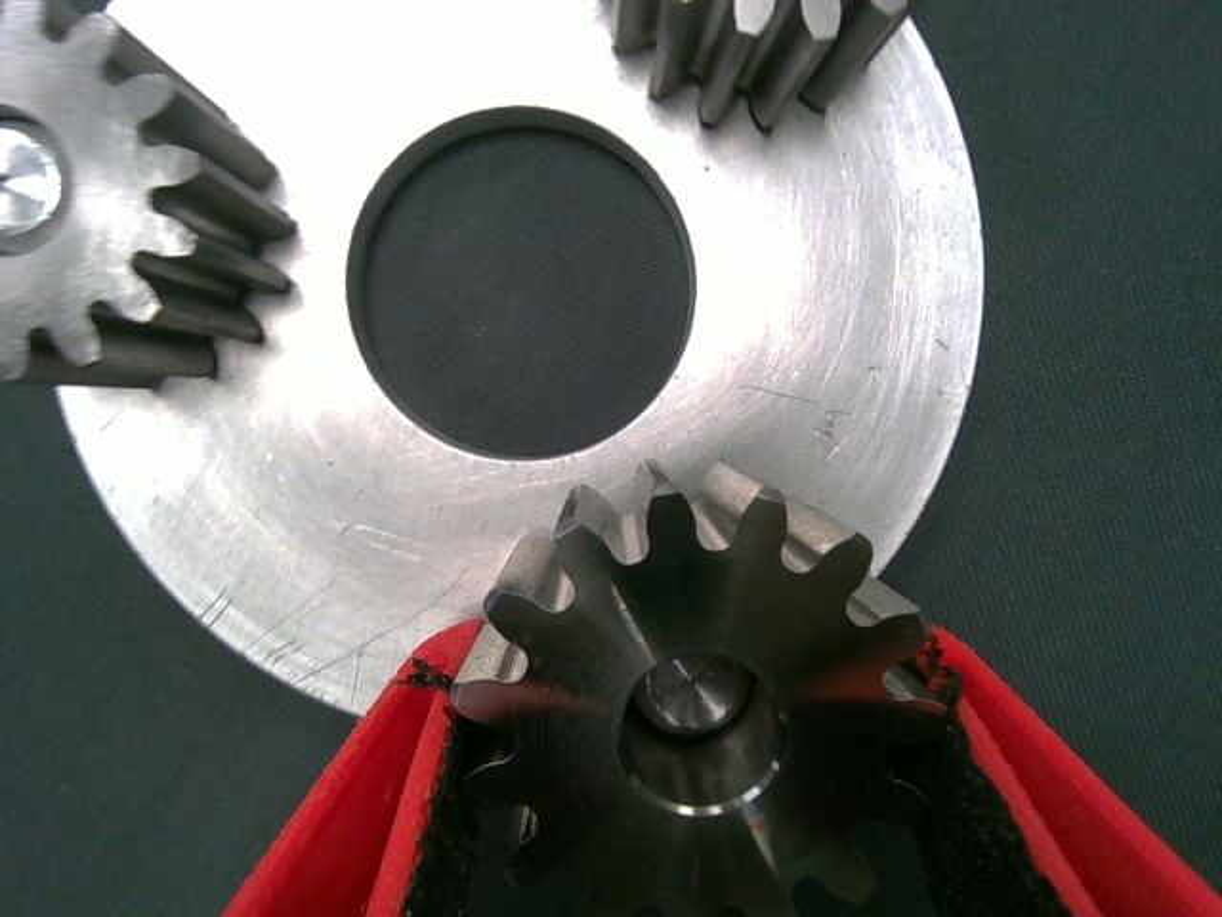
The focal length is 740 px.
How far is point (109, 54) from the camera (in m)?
0.078
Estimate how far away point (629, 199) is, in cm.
11.3
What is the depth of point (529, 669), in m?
0.069
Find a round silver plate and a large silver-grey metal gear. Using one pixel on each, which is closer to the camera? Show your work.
Round silver plate: at (319, 530), depth ≈ 10.8 cm
Large silver-grey metal gear: at (697, 677), depth ≈ 7.9 cm
Compare the depths: 7.9 < 10.8
Answer: large silver-grey metal gear
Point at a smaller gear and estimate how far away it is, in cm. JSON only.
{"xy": [778, 52], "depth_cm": 9.1}
